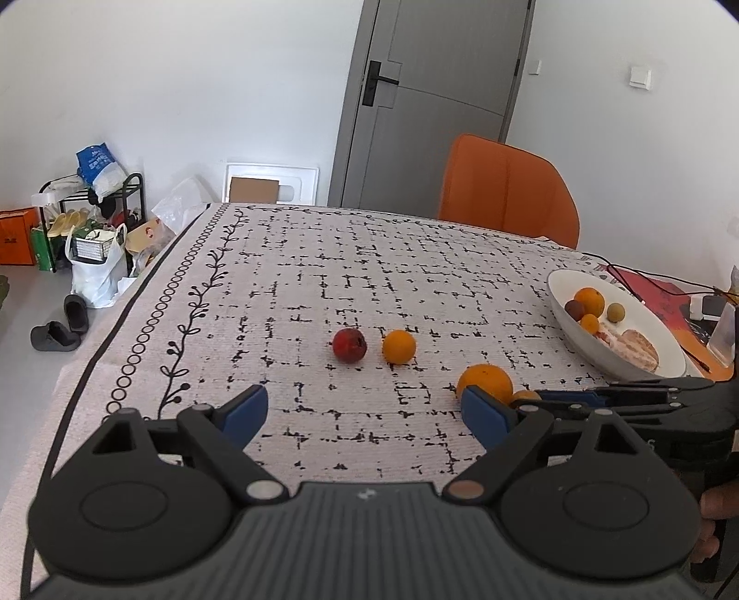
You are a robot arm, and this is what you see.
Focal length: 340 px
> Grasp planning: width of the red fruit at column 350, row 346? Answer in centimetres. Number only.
2.3
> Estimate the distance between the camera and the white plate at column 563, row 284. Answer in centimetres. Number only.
36.6
